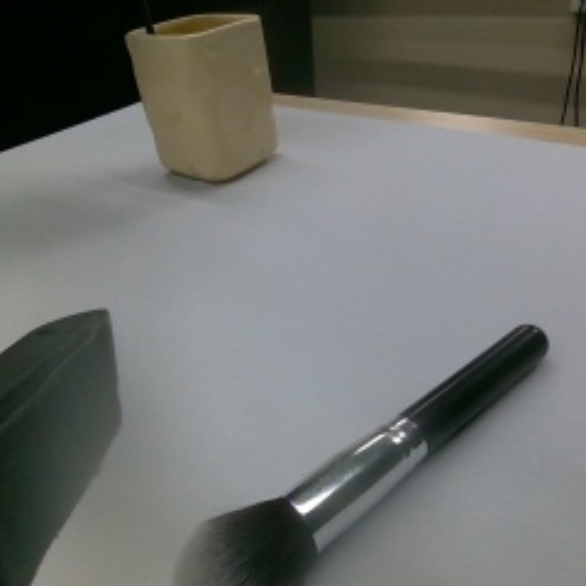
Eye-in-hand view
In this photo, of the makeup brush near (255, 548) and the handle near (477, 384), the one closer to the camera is the makeup brush.
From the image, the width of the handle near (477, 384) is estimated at 1.6 centimetres.
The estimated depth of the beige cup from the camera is 36.0 centimetres.
